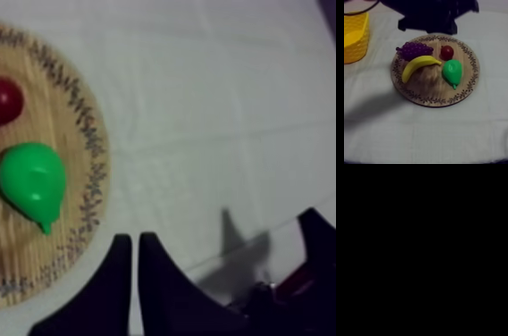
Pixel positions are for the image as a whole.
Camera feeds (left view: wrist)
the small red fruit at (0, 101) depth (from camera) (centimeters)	31.0
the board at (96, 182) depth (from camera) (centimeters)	39.8
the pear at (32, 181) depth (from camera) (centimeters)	30.6
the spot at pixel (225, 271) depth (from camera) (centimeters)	51.7
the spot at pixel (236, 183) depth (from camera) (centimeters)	55.8
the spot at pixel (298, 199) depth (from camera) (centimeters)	66.5
